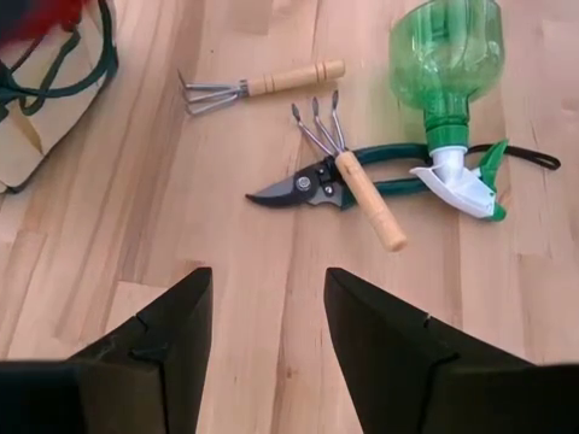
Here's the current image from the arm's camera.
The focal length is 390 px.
the wooden-handled hand fork located at (223, 94) camera distance = 37.1 centimeters
claw alignment to the wooden-handled hand fork located at (223, 94) = 2.3 centimeters left, 4.1 centimeters up
the wooden handle located at (373, 205) left-right relation to gripper = Right
